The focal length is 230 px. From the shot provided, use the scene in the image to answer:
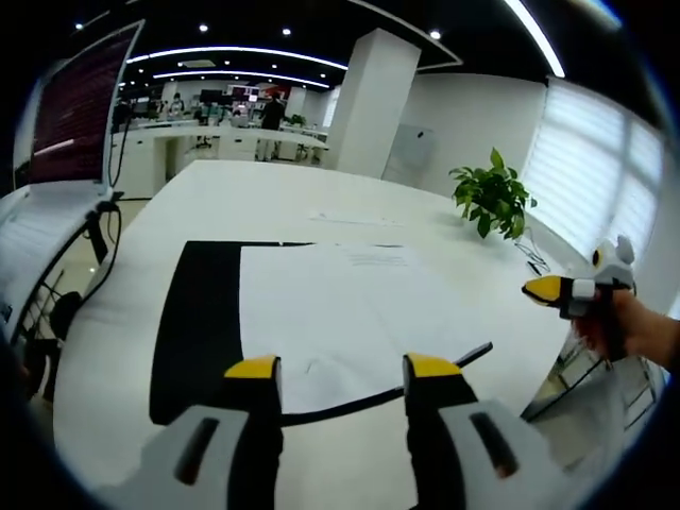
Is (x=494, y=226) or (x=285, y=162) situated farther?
(x=285, y=162)

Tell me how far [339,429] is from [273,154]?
16.452 ft

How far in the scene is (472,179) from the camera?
80.7cm

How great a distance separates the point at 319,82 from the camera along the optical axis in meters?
5.377

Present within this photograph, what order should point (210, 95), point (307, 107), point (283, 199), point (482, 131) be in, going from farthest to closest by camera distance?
point (307, 107)
point (210, 95)
point (482, 131)
point (283, 199)

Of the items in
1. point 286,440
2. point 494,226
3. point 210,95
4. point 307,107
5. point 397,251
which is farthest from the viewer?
point 307,107

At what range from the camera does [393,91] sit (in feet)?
7.620

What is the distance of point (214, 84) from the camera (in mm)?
4370

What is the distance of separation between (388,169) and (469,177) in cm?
323.5

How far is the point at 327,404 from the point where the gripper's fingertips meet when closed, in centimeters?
11.7

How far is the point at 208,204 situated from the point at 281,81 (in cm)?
724.3

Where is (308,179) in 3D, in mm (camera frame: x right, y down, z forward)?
(-135, -300, 849)

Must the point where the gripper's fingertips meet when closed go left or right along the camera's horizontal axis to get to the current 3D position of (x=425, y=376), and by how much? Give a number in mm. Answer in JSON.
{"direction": "right", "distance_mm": 33}

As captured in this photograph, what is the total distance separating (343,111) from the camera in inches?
99.13

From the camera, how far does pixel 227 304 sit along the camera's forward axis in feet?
0.859

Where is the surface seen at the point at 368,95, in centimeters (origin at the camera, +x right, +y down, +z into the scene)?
(31.8, -198.6, 226.4)

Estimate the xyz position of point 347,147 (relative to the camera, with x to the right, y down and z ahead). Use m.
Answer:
(0.068, -1.363, 2.618)

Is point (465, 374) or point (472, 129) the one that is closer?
point (465, 374)

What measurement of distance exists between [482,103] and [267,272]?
3.352 m

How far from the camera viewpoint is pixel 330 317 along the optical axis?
0.942 feet

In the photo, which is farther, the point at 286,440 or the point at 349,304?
the point at 349,304

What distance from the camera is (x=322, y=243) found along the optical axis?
0.440 metres

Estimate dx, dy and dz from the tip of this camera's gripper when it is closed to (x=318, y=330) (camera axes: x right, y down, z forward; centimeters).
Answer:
(-3.4, 3.6, 14.8)

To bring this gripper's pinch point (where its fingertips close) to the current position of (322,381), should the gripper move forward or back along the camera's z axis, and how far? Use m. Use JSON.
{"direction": "forward", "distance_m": 0.091}

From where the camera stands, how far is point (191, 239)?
34.9 cm

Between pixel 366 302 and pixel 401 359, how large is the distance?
104 millimetres

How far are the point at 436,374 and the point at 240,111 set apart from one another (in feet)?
17.295
